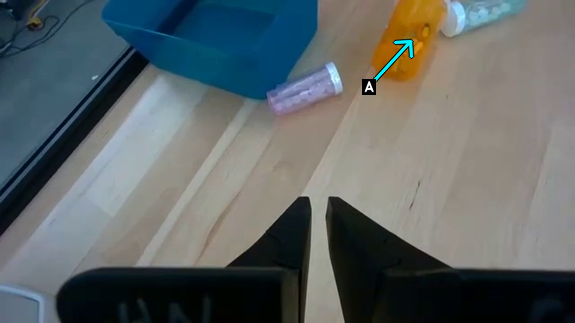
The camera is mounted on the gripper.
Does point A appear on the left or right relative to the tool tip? Right.
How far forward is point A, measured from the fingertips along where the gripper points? ~15.8 centimetres.
